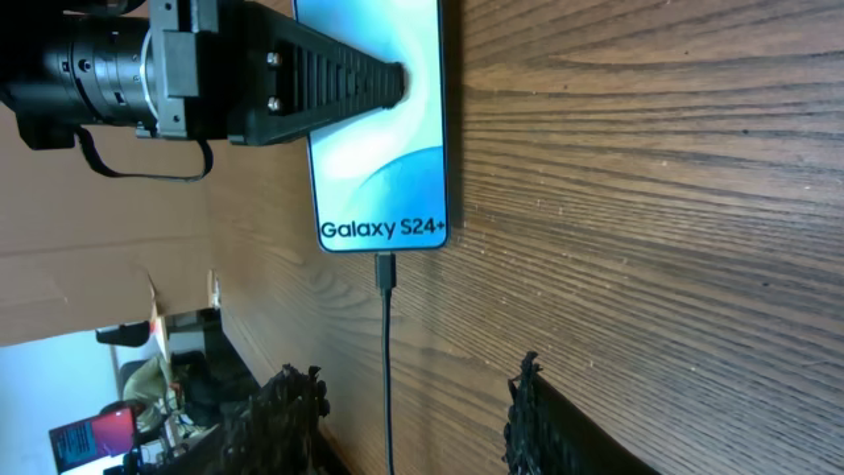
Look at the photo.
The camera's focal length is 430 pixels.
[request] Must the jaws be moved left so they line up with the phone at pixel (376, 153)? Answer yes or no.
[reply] Yes.
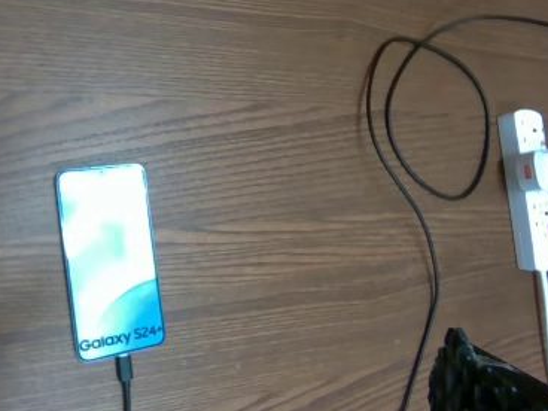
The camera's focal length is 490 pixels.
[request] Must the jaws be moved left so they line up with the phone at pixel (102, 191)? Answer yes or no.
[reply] Yes.
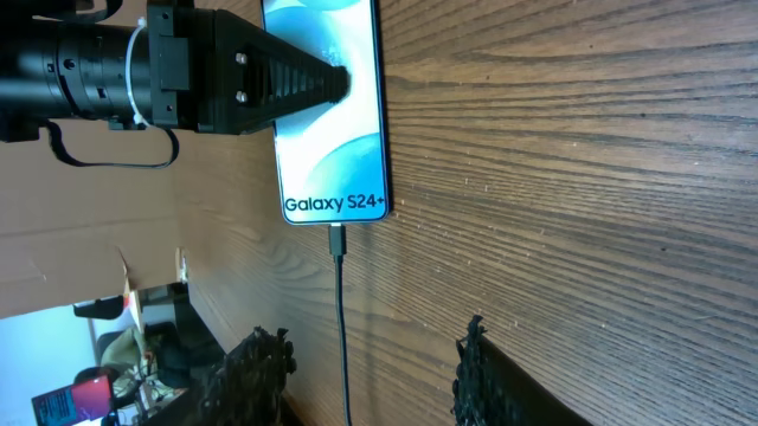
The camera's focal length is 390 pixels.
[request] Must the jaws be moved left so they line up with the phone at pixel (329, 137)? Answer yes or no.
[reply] Yes.
